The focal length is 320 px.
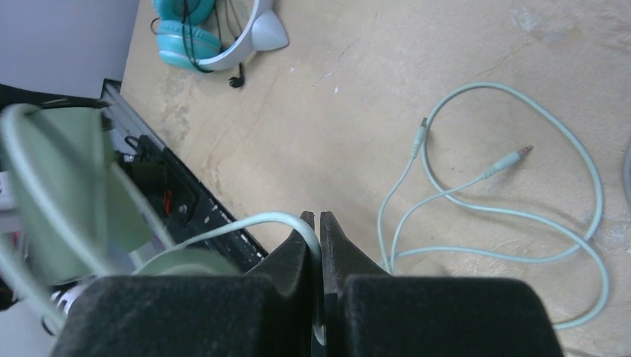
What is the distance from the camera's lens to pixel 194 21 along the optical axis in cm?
47.0

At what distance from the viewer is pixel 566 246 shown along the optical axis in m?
0.25

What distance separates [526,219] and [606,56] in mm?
131

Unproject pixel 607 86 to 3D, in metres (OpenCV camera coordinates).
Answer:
(0.207, -0.070, 0.231)

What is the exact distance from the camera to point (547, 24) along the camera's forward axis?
24.8 centimetres

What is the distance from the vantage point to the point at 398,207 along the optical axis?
329 mm

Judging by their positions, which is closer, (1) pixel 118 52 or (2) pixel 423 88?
(2) pixel 423 88

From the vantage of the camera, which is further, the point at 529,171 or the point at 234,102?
the point at 234,102

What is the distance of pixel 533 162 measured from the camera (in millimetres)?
260

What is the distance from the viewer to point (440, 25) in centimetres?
29.4

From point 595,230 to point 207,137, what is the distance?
1.560ft

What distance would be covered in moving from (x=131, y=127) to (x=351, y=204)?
508 millimetres

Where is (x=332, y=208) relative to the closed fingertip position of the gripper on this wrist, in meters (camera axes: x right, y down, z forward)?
(0.015, 0.013, 0.226)

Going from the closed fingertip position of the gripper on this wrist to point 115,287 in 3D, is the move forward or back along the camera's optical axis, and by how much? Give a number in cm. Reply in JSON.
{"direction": "back", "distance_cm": 11.6}

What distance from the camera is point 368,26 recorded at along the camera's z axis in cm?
33.5

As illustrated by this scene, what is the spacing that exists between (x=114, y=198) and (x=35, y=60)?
0.53 m

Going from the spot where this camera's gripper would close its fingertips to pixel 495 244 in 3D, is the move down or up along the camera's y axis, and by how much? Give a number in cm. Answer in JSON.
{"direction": "down", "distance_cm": 3.7}

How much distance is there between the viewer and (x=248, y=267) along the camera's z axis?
1.510 feet

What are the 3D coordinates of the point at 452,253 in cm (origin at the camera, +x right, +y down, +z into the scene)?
(12.2, 6.5, 30.2)

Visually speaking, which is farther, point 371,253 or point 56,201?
point 371,253

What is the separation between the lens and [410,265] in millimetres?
326

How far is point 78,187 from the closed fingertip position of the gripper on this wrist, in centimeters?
14.2

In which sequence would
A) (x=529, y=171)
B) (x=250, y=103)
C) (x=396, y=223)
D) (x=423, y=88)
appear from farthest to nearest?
(x=250, y=103) > (x=396, y=223) > (x=423, y=88) > (x=529, y=171)

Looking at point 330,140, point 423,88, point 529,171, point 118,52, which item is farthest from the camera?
point 118,52

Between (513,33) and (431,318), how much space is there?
1.002 feet

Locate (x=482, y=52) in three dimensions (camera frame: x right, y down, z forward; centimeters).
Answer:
(13.9, -11.3, 27.6)
